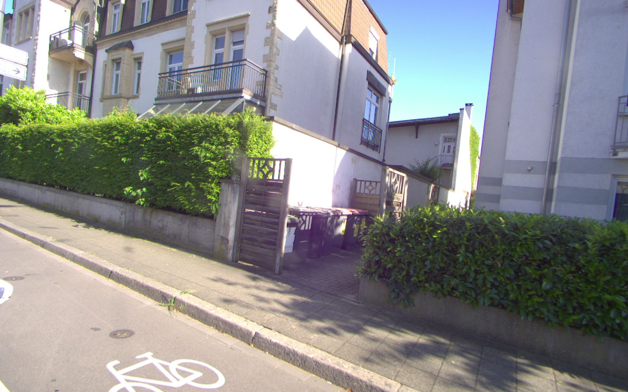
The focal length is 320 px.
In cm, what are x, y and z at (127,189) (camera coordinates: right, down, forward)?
(-402, -31, 691)

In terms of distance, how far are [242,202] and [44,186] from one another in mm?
10076

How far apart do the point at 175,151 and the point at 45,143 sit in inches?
243

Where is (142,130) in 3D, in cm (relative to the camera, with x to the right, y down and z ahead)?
(-374, -155, 699)

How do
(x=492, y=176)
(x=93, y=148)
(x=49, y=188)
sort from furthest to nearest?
(x=492, y=176), (x=49, y=188), (x=93, y=148)

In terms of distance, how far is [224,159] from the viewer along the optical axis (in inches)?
228

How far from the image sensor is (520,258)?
133 inches

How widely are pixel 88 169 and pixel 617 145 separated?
471 inches

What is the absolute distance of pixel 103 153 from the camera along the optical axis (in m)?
7.83

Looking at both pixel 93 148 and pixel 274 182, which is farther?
pixel 93 148

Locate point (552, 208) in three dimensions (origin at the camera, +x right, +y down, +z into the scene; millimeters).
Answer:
(5416, 82, 7366)

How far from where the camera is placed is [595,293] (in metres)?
3.06

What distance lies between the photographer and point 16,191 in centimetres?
1130

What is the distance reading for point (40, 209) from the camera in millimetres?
9705

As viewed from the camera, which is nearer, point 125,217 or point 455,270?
point 455,270

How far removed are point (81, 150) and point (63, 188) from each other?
2668 millimetres

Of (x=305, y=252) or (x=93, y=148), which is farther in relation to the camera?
(x=93, y=148)

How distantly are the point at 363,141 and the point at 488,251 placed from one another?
46.3 feet

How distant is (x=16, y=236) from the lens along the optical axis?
6.82m

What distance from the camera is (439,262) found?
3.84 metres

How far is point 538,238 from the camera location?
11.0 ft

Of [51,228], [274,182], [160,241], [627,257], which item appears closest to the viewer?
[627,257]

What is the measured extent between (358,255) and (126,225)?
5.57m
